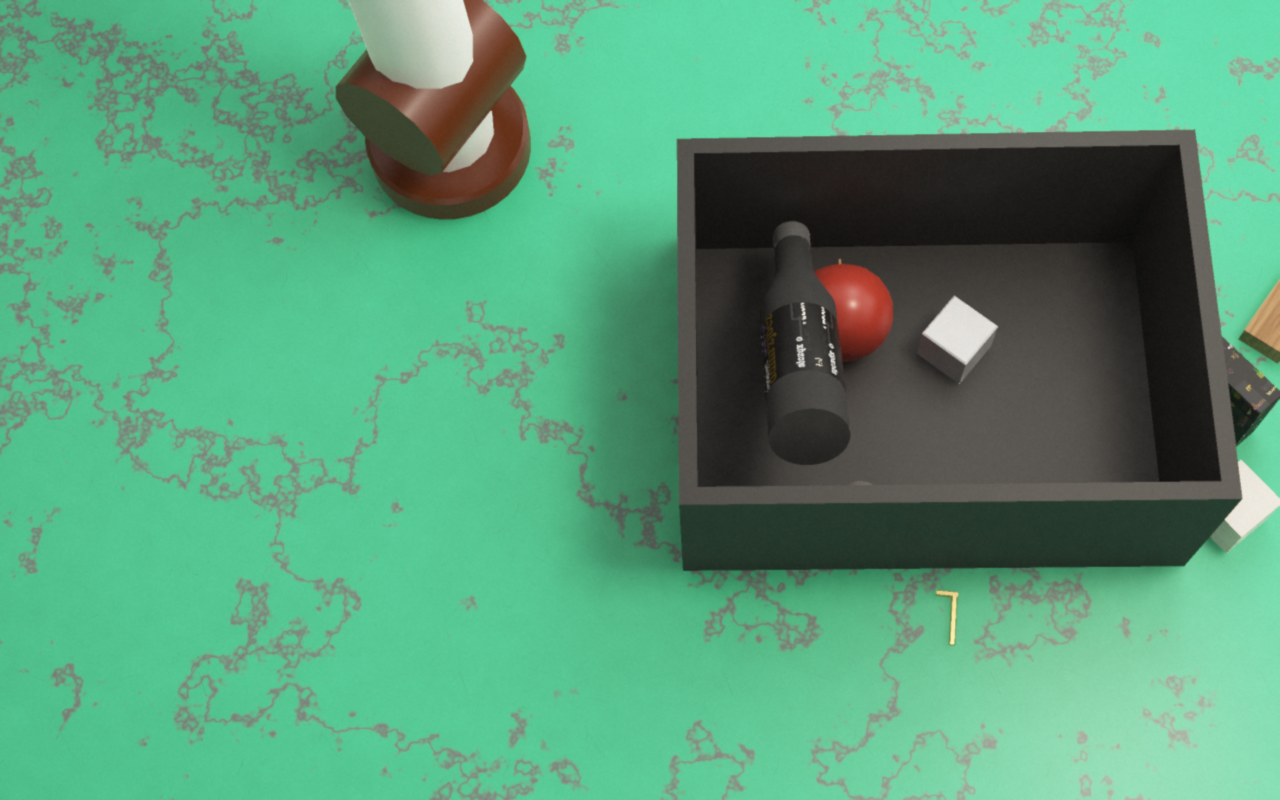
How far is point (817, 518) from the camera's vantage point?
1.314 meters

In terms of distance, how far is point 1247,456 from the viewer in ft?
4.789

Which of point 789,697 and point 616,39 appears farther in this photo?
point 616,39

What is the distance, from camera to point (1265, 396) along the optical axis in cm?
138.9

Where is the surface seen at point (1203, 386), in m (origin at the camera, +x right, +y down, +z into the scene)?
(0.415, -0.010, 1.319)

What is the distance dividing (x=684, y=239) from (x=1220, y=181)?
51.1 centimetres

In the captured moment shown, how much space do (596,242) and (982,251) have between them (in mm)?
332

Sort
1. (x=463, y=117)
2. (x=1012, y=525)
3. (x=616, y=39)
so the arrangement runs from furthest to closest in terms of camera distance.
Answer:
(x=616, y=39)
(x=463, y=117)
(x=1012, y=525)

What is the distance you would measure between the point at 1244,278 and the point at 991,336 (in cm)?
23.6

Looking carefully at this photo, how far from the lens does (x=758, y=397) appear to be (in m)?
1.492

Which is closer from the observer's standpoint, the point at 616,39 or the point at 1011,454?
the point at 1011,454

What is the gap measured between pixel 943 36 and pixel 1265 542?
0.530 meters

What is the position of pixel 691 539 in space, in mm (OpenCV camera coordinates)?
(39, 106, 1363)

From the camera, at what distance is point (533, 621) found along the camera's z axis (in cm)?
143.2

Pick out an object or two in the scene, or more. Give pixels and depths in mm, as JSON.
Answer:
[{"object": "bottle", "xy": [802, 357], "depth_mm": 1331}, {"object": "hex key", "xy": [952, 613], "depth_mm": 1417}]

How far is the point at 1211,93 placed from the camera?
158.5 cm

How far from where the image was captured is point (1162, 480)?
4.727 ft

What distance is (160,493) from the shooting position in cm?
148.4
